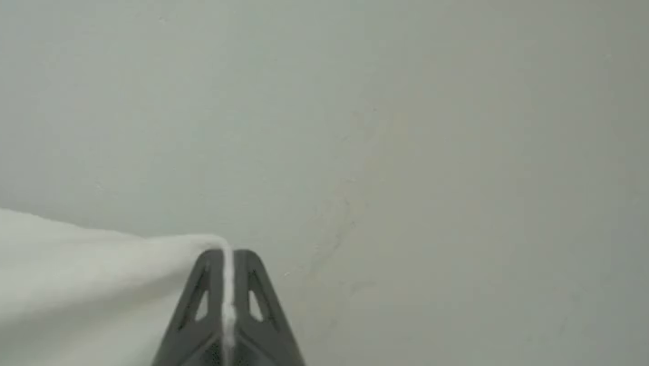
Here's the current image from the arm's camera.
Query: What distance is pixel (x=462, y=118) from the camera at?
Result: 25.3 cm
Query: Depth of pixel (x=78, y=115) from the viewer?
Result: 18.4 cm
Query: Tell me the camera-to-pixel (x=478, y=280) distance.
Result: 29.8 cm
